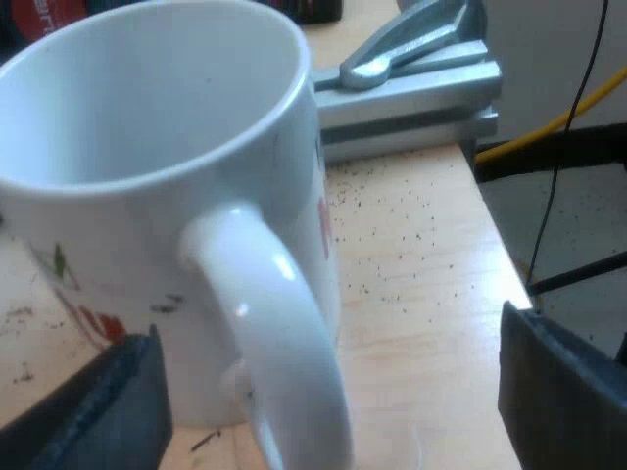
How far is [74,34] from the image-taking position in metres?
0.162

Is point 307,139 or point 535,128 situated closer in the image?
point 307,139

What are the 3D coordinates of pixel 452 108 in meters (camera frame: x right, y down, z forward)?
(0.055, -0.059, 0.256)

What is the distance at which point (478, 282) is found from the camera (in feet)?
0.697

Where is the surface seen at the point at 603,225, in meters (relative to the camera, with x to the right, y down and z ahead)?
(0.587, -0.041, 1.258)

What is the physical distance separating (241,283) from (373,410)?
0.089 meters

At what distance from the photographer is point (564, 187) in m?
1.344

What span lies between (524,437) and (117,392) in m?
0.067

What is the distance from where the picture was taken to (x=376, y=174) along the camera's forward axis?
25.9 cm

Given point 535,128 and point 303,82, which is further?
point 535,128

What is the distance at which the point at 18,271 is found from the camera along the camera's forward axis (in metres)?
0.240

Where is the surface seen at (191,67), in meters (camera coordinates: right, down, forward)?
(-0.038, -0.053, 0.177)

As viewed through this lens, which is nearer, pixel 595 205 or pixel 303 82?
pixel 303 82

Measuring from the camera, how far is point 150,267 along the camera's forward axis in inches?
5.07

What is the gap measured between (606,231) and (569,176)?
177 mm

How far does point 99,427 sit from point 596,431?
66 millimetres

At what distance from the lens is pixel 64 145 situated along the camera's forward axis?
16.5 centimetres

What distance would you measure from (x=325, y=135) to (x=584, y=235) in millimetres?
1127

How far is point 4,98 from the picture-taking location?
0.147 m

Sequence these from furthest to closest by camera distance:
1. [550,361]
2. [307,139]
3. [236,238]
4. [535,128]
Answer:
[535,128]
[307,139]
[236,238]
[550,361]

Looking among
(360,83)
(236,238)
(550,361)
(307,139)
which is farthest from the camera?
(360,83)

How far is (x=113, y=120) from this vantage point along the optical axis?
17.7 cm

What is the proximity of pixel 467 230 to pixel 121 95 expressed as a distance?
0.133m
